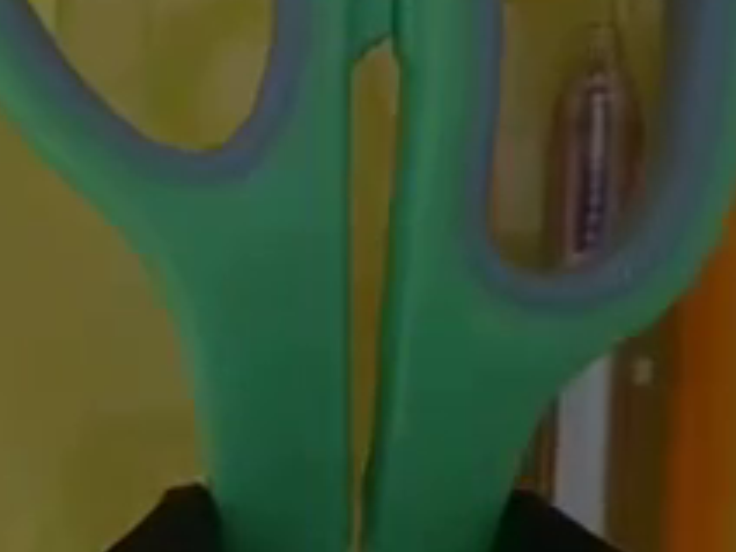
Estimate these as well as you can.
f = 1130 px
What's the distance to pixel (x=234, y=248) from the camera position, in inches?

3.8 inches

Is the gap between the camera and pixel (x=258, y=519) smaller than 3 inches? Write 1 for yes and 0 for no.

0

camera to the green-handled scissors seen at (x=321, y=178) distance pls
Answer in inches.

3.8 inches

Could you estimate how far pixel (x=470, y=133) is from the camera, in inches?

3.9 inches

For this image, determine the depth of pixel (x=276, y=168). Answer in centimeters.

9.5 centimeters

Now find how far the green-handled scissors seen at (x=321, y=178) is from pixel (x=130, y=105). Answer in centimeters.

5.3 centimeters

